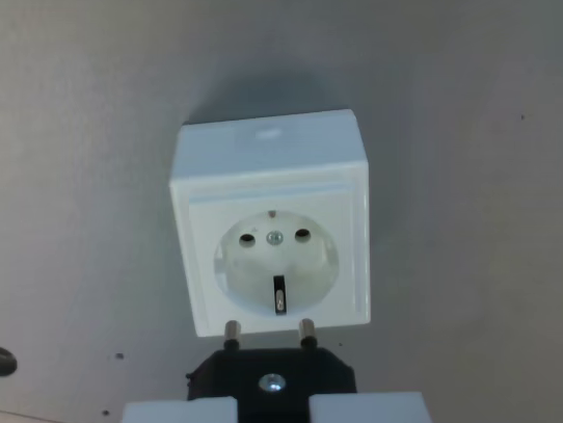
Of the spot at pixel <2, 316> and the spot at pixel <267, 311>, the spot at pixel <2, 316> is lower.
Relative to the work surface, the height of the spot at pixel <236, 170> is 4.4 cm.
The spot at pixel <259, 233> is 3.4 cm above the work surface.
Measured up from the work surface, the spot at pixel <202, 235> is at 5.0 cm.
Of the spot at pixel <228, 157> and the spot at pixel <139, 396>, the spot at pixel <139, 396> is lower.
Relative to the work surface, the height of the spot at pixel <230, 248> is 3.9 cm.
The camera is 22.0 cm above the work surface.
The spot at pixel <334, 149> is 3.5 cm above the work surface.
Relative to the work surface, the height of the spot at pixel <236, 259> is 3.8 cm.
